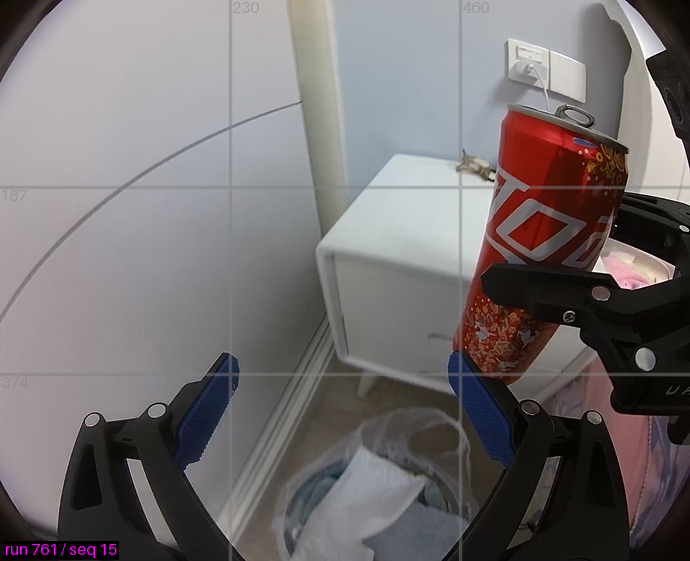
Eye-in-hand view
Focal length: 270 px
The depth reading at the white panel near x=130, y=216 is 8 inches.
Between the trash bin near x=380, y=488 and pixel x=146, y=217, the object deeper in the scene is the trash bin near x=380, y=488.
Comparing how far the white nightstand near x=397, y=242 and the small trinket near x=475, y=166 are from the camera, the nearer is the white nightstand.
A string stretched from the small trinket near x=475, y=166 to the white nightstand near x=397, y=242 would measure 11 inches.
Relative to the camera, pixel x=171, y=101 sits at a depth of 8 inches.
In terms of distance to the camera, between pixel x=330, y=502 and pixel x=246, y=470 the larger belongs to pixel x=246, y=470.
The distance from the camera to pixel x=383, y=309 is 13 inches.
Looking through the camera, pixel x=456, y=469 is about 19 inches away.
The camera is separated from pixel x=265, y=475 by 19 inches.
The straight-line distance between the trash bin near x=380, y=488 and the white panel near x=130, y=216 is 17 inches.
